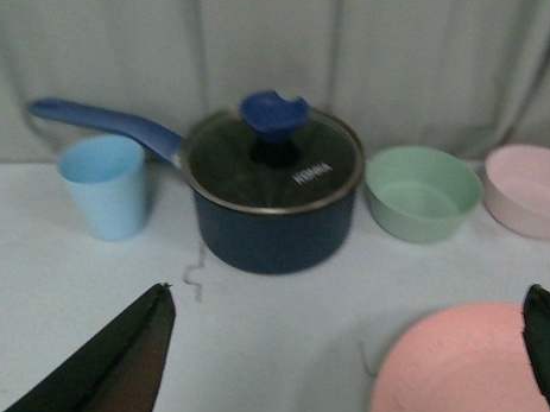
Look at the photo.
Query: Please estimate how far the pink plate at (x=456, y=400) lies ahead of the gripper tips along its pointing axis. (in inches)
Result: I'd say 5.7 in.
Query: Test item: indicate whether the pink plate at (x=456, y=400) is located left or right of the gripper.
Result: From what I can see, right.
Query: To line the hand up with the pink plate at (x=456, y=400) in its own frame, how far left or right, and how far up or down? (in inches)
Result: The gripper should go 4.3 in to the right and 9.4 in down.
